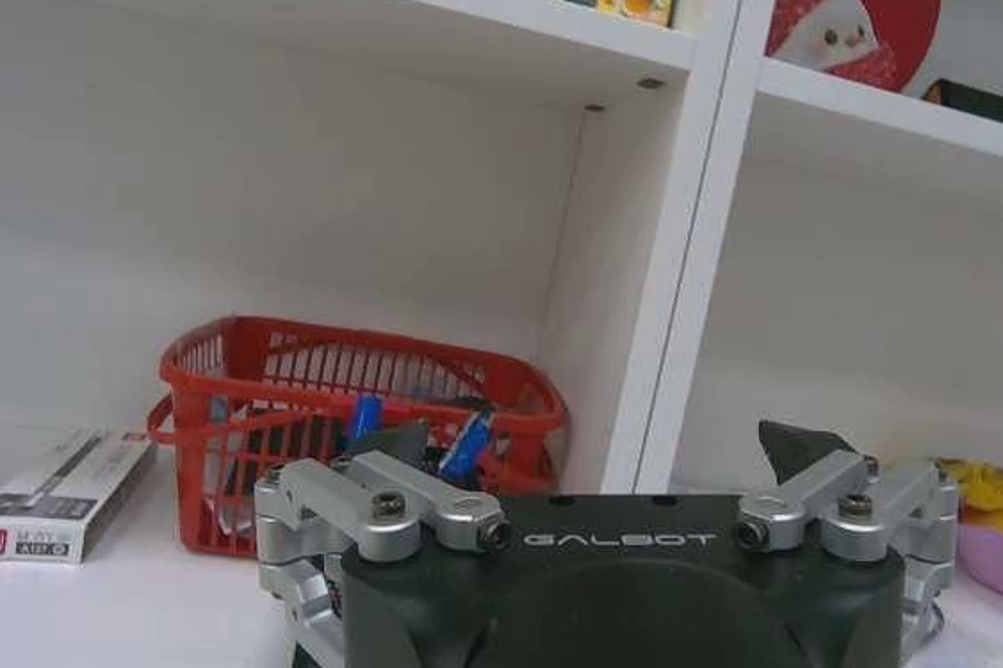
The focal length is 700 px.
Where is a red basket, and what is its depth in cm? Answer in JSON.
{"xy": [262, 389], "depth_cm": 38.8}
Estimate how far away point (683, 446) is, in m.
0.648
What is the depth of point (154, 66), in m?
0.520
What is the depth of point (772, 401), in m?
0.660
